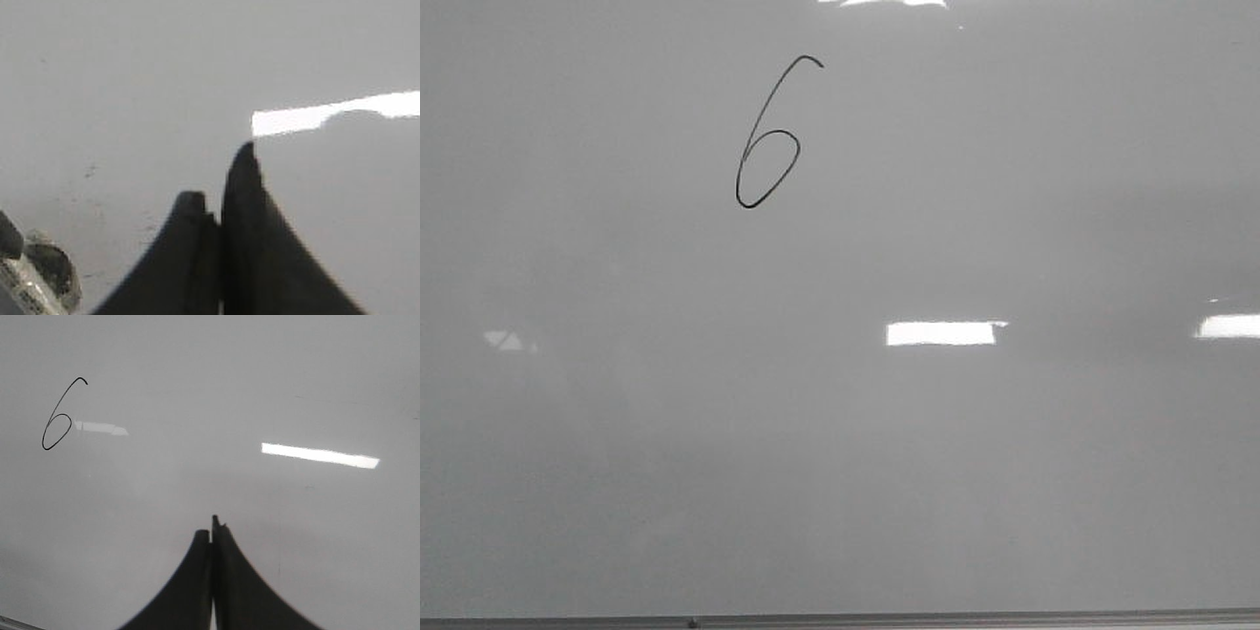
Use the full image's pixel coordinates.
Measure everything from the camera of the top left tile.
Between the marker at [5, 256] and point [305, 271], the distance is 262 millimetres.
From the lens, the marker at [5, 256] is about 334 millimetres away.
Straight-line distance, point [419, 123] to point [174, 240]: 280 millimetres.
